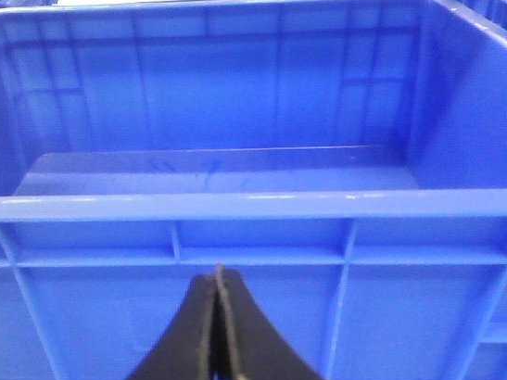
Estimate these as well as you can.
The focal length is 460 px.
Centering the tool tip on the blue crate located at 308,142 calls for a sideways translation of 10.5 cm to the right.
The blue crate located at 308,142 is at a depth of 50.4 cm.
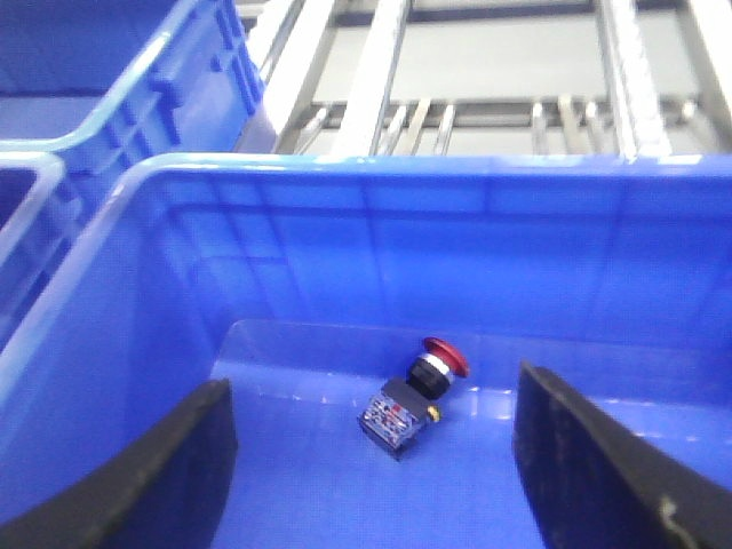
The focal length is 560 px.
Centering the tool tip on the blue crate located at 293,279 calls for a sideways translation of 5.5 cm to the left.
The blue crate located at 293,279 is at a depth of 40.3 cm.
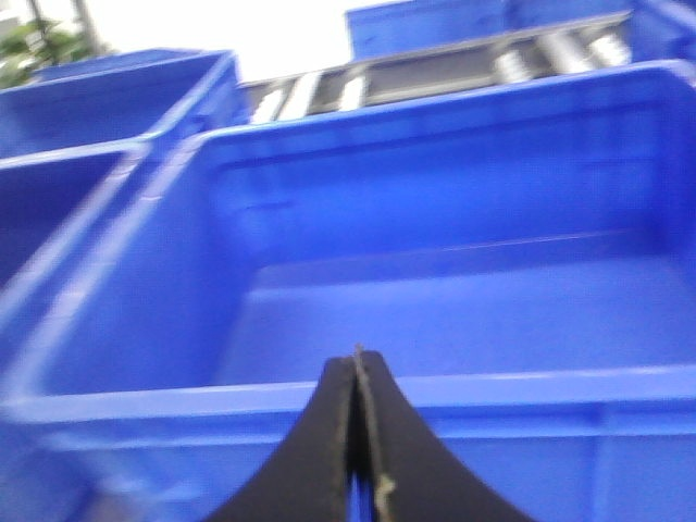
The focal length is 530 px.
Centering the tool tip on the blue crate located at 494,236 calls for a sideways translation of 14.3 cm to the right.
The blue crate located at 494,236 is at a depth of 53.5 cm.
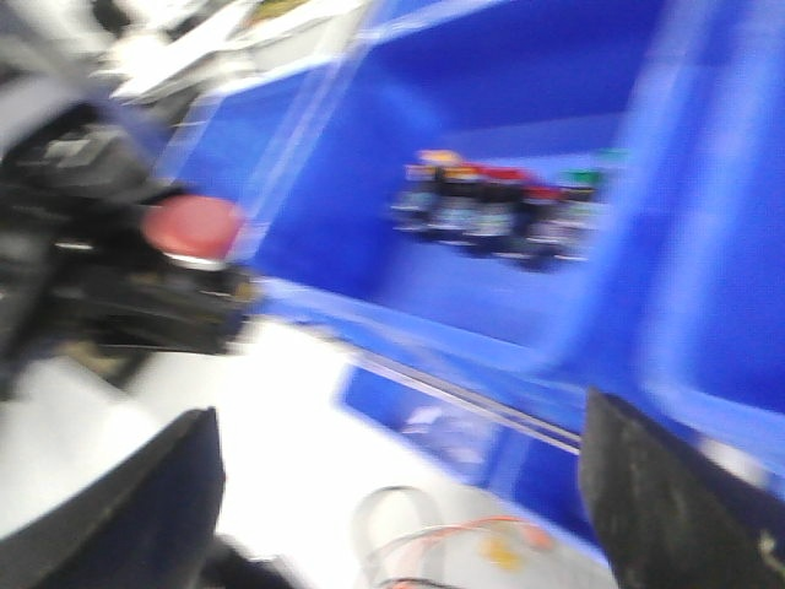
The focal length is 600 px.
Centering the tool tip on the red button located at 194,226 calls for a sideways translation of 8.9 cm to the left.
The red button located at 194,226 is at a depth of 26.5 cm.
